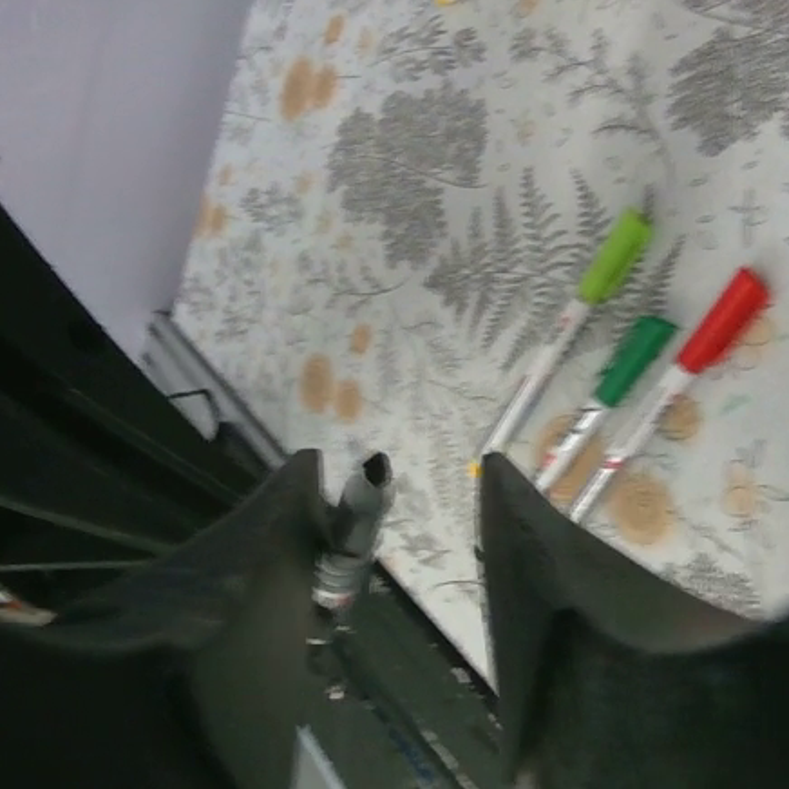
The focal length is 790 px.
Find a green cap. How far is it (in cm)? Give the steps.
Pixel: (630, 236)
Edge pixels: (586, 303), (643, 217)
Size in pixels = √((643 - 586)² + (303 - 217)²) = 103 px
Actual size ≈ 4.1 cm
Distance = focal length · actual size / size in pixels = 790 · 4.1 / 103 = 31.4 cm
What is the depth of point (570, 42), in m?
0.360
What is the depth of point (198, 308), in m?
0.677
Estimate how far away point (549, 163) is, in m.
0.365
